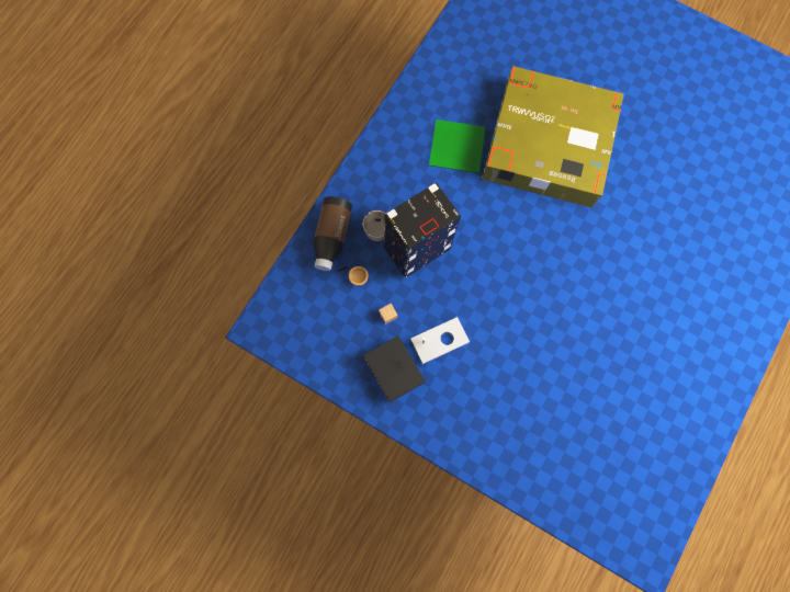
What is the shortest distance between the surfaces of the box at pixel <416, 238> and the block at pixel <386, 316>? roughly 5.9 centimetres
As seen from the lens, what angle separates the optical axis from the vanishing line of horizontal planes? roughly 76°
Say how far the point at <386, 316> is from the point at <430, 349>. roughly 9.8 centimetres
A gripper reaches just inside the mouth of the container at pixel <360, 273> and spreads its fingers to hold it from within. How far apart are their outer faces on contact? roughly 2.9 centimetres
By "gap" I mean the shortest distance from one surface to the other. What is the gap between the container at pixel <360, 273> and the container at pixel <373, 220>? roughly 5.7 centimetres
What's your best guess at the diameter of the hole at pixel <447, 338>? roughly 2.5 centimetres
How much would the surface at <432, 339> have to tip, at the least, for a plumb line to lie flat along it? roughly 90°
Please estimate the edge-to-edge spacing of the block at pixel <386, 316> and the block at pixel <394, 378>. roughly 3.4 centimetres
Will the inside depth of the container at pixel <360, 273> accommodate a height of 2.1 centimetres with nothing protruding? no
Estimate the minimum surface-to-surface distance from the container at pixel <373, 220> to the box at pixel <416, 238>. roughly 1.1 centimetres
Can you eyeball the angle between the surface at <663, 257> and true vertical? roughly 90°
